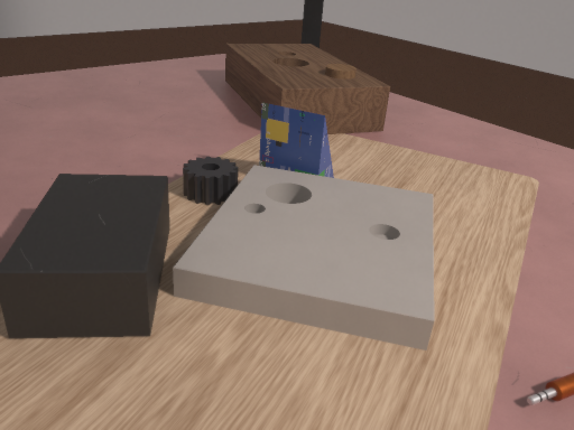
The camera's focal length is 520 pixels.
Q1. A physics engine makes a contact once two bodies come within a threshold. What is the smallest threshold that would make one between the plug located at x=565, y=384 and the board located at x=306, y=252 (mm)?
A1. 44 mm

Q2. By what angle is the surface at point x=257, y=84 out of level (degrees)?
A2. 90 degrees

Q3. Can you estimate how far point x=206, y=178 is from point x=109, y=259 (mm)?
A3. 125 mm

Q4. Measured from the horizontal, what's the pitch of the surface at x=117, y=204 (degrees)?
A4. 0 degrees

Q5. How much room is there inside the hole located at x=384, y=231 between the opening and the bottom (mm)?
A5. 7 mm

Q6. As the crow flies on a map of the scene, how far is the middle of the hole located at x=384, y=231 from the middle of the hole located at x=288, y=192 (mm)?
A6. 68 mm

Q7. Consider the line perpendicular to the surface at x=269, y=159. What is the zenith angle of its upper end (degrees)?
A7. 90 degrees

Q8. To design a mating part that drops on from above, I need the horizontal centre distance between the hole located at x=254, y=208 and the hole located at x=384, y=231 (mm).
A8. 76 mm

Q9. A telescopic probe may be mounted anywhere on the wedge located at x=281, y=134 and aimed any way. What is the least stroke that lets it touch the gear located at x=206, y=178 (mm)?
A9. 23 mm

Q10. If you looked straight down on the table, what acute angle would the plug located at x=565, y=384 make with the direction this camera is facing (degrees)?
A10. 63 degrees

